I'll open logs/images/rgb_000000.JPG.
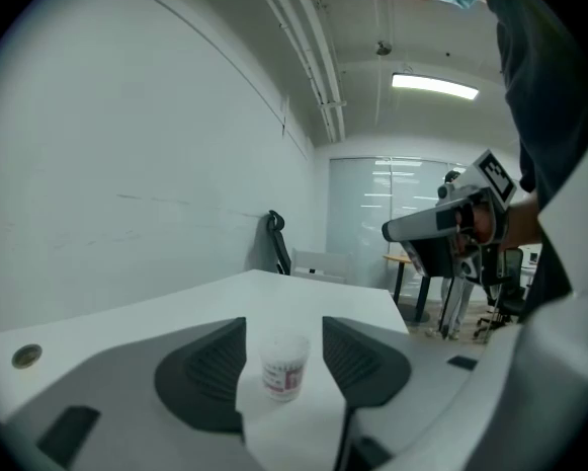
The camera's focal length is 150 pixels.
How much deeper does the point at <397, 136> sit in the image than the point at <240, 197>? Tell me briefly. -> About 1.30 m.
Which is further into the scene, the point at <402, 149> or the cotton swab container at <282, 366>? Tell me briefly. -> The point at <402, 149>.
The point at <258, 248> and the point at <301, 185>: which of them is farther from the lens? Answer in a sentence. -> The point at <301, 185> is further.
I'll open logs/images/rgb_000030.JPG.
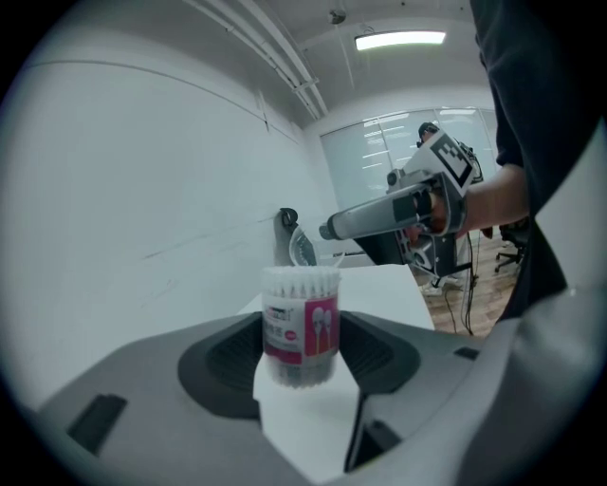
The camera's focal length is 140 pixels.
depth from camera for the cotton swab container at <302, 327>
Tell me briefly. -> 0.07 m.
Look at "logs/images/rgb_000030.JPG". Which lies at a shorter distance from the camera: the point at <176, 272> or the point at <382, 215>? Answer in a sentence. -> The point at <382, 215> is nearer the lens.
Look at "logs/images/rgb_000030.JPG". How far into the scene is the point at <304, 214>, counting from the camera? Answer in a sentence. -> It's about 1.83 m away.
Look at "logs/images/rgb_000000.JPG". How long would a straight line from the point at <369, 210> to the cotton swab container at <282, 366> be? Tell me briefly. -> Roughly 2.79 m in a straight line.
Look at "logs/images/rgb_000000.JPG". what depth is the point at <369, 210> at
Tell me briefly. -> Somewhere near 2.50 m.
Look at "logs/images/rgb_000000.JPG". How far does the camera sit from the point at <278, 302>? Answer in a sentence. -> That's 0.40 m.
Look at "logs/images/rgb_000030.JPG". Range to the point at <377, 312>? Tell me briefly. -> Somewhere near 0.33 m.
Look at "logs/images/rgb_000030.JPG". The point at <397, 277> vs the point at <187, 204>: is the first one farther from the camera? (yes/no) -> no
